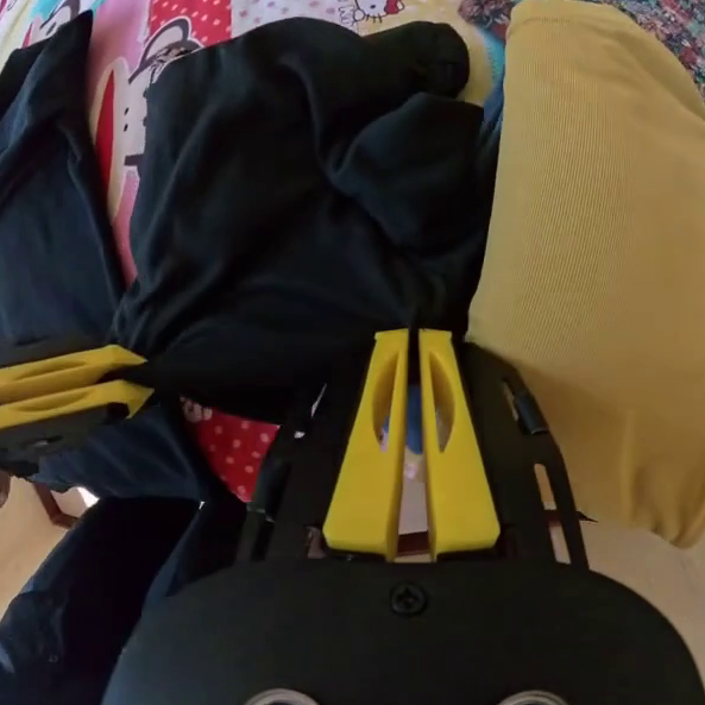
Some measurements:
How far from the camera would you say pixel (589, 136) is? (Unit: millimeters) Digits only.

121

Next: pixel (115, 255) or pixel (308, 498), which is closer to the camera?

pixel (308, 498)

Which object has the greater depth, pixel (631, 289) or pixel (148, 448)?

pixel (148, 448)

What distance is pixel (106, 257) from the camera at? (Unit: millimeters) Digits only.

294

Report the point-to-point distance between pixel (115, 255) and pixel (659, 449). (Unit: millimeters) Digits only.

500

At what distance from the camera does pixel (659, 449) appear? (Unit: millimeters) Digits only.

149

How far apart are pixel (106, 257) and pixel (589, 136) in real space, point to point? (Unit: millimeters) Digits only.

419

